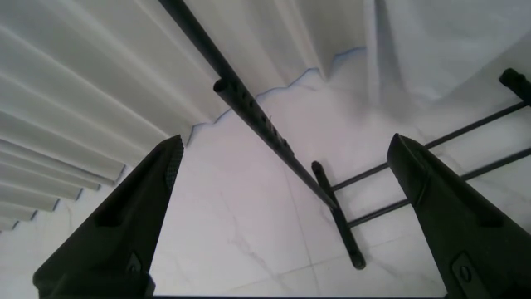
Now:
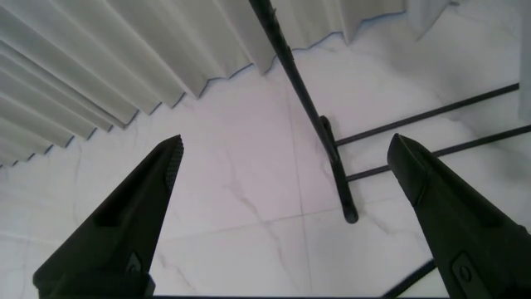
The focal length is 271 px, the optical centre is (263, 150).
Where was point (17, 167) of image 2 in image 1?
[0, 237]
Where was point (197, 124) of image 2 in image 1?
[190, 176]
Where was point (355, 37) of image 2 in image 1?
[331, 73]
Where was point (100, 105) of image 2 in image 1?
[86, 168]
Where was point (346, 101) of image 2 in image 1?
[334, 142]
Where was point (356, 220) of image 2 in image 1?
[364, 266]
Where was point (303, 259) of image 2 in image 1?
out of view
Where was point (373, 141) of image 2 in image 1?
[367, 183]
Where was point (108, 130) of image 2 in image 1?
[96, 189]
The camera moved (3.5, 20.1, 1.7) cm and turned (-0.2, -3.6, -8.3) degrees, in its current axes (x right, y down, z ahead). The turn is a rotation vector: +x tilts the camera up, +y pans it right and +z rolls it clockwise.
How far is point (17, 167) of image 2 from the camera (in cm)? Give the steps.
Match in image 1: (0, 237)
Lens distortion: small
Without the rotation = (0, 237) rotated by (0.2, 3.6, 8.3) degrees = (22, 196)
Shift in y = 196 − 167 = 29 px
Pixels from centre = 196 − 150 = 46 px
Depth = (focal length × move down − pixels from centre × move ahead) ÷ shift = (271 × 20.1 − 46 × 1.7) ÷ 29 = (5447.1 − 78.2) ÷ 29 = 5368.9 ÷ 29 = 185.1 cm
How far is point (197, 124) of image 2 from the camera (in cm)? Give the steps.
Match in image 1: (190, 176)
Lens distortion: small
Without the rotation = (190, 176) rotated by (0.2, 3.6, 8.3) degrees = (205, 165)
Shift in y = 165 − 124 = 41 px
Pixels from centre = 165 − 150 = 15 px
Depth = (focal length × move down − pixels from centre × move ahead) ÷ shift = (271 × 20.1 − 15 × 1.7) ÷ 41 = (5447.1 − 25.5) ÷ 41 = 5421.6 ÷ 41 = 132.2 cm
